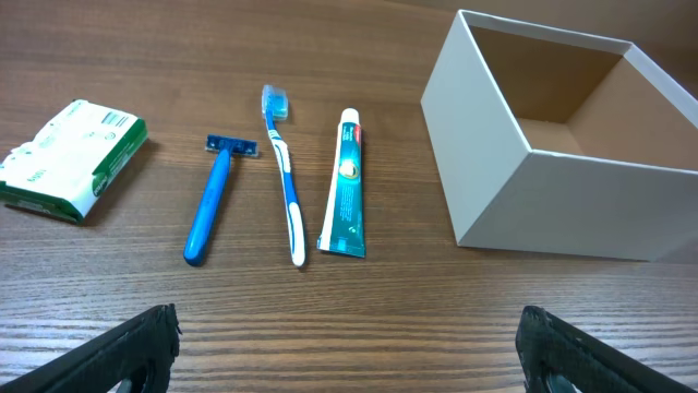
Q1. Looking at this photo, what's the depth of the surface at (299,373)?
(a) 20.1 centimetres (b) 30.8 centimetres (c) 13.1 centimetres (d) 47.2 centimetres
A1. a

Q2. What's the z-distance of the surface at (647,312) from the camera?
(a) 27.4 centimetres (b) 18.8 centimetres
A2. a

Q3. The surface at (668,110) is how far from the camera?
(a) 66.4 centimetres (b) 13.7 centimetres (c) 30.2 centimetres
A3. c

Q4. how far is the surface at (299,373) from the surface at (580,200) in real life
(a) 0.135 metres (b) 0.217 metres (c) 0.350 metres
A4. b

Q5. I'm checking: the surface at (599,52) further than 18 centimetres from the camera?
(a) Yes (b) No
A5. a

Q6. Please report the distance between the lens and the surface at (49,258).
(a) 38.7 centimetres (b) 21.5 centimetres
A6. b

